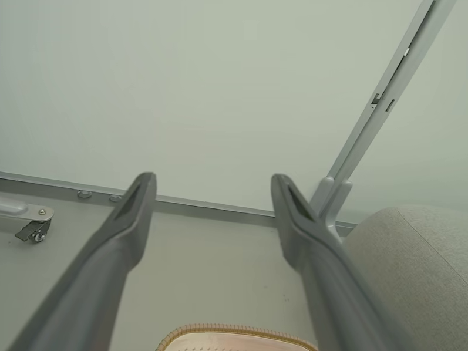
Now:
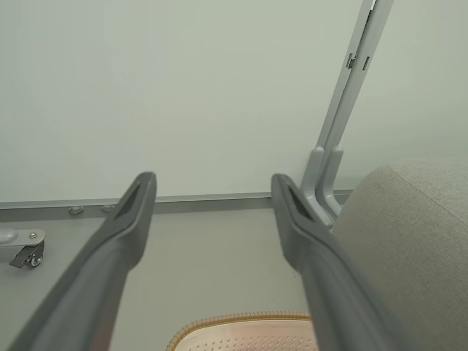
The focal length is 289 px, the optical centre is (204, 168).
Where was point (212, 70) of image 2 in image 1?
[243, 85]
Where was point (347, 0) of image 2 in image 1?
[384, 42]
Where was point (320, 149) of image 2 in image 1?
[330, 179]
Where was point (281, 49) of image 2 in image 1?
[312, 78]
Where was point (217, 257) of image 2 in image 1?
[213, 266]
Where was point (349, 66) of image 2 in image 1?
[374, 104]
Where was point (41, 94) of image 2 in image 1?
[77, 79]
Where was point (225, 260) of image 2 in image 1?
[220, 271]
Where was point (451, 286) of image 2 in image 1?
[439, 335]
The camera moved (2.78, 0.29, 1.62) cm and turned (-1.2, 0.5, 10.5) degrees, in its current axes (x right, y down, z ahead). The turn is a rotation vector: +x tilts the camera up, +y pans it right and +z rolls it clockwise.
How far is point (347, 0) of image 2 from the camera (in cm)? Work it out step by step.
Match in image 1: (384, 42)
Lens distortion: too large to triangulate
Depth ≈ 61.2 cm
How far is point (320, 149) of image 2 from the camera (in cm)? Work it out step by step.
Match in image 1: (330, 179)
Lens distortion: small
Corrected for the turn = (330, 179) rotated by (1.2, -0.5, -10.5) degrees = (326, 150)
Parallax in x = 326 - 320 = 6 px, too small to triangulate
Depth ≈ 79.8 cm
